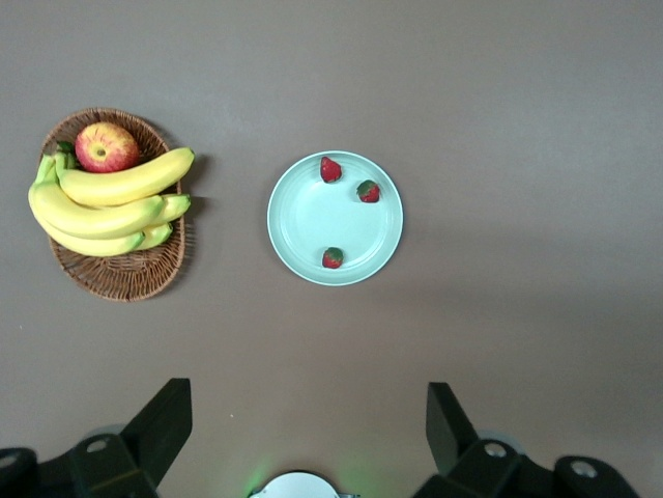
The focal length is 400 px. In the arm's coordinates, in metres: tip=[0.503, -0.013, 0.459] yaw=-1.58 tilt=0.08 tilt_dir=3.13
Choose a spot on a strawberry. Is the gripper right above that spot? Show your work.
Strawberry: pixel (329, 168)
Going straight down, the gripper lands at: (328, 243)
Offset right in the image ≈ 0.006 m
Offset up in the image ≈ 0.111 m
Image right, in the arm's axes = (cos(yaw), sin(yaw)) = (cos(-1.58), sin(-1.58)) = (-0.009, -1.000)
Image up, in the arm's axes = (-sin(yaw), cos(yaw)) = (1.000, -0.009)
Move = offset right × image right + offset up × image up = 0.006 × (-0.009, -1.000) + 0.111 × (1.000, -0.009) = (0.111, -0.007) m
New position = tip + move = (0.503, -0.013) + (0.111, -0.007) = (0.614, -0.020) m
Distance to move = √(0.111² + (-0.007)²) = 0.111 m
Lined up (within 0.02 m)? 0.111 ≥ 0.02, so no
